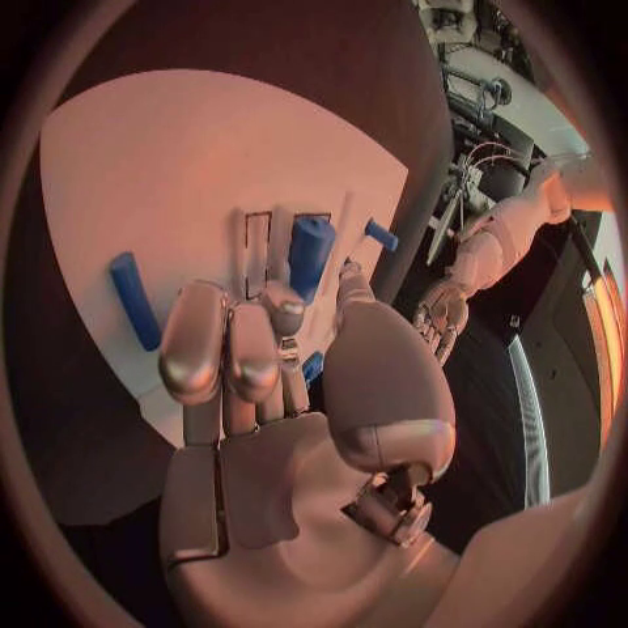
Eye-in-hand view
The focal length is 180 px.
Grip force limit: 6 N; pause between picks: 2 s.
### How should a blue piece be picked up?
Pinch its sides gently between finger and thumb.

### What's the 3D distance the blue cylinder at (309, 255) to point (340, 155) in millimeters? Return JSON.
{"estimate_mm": 87}

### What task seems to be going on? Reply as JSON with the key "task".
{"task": "handling blue cylindrical pieces on a pale board"}

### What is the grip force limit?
The grip force limit is 6 N.

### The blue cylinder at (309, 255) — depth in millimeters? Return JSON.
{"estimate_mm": 126}

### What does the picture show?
A fisheye view of a robot hand reaching over a pale board with several blue cylindrical pieces, with another robot arm and hand off to the right.

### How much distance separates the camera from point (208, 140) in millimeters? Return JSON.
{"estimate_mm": 68}

